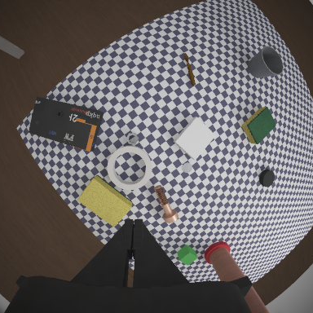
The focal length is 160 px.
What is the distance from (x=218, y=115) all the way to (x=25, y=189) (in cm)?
166.5

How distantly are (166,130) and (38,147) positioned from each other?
344 millimetres

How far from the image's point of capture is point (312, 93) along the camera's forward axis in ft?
4.340

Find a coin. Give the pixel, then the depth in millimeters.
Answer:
[187, 167], 402 millimeters

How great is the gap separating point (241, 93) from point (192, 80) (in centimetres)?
14.8

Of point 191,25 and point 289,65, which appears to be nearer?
point 191,25

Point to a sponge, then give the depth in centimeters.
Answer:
[105,200], 35.9 centimeters

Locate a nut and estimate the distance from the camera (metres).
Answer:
(128, 137), 0.367 metres

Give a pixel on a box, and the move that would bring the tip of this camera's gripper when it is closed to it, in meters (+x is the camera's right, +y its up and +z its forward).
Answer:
(194, 137), offset (0.103, 0.091, 0.258)

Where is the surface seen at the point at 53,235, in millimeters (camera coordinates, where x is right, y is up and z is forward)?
(-1026, -806, 1277)

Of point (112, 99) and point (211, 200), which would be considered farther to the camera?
point (211, 200)

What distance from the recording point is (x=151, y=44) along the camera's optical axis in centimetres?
34.9

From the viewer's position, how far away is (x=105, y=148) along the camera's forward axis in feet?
1.242

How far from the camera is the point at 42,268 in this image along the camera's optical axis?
1.332 meters

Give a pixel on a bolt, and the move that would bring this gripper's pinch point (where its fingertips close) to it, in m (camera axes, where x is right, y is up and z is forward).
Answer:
(169, 213), offset (0.050, -0.093, 0.277)

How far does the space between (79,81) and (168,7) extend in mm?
1426

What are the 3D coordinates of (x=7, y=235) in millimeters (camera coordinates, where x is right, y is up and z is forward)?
(-1805, -986, 1231)

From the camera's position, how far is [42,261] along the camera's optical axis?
1315mm

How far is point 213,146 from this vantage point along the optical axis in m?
0.403

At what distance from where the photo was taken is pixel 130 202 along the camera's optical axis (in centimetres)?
39.0

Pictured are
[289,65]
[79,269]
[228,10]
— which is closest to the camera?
[228,10]

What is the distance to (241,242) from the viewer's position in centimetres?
46.5
